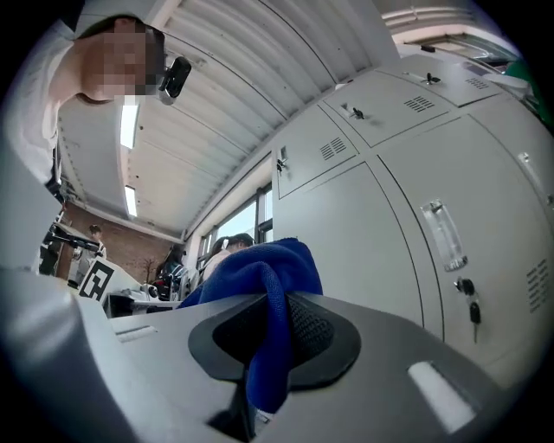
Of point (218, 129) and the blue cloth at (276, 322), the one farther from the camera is point (218, 129).
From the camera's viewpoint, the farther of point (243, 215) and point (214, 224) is point (214, 224).
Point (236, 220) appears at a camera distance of 2.37 meters.
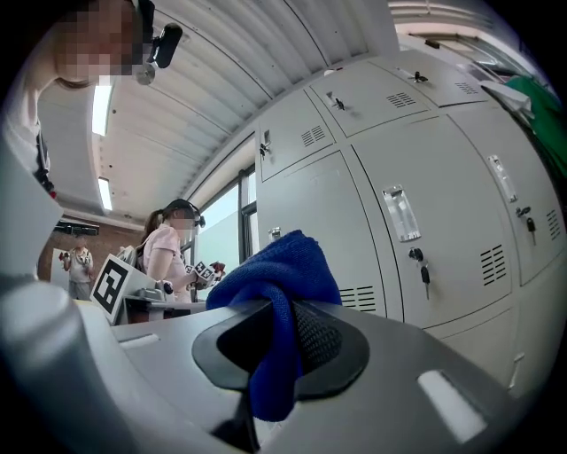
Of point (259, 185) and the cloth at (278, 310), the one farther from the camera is point (259, 185).
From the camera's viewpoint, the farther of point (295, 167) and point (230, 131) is point (230, 131).
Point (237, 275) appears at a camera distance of 0.10 meters.
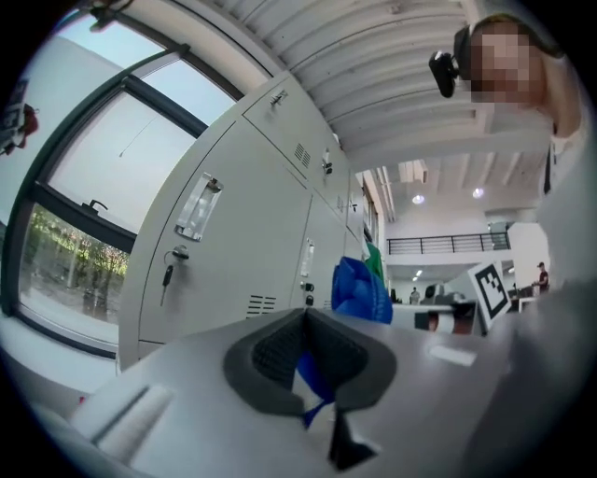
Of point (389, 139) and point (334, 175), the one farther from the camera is point (389, 139).
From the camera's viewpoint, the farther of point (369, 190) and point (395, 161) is point (369, 190).
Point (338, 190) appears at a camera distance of 0.61 meters.
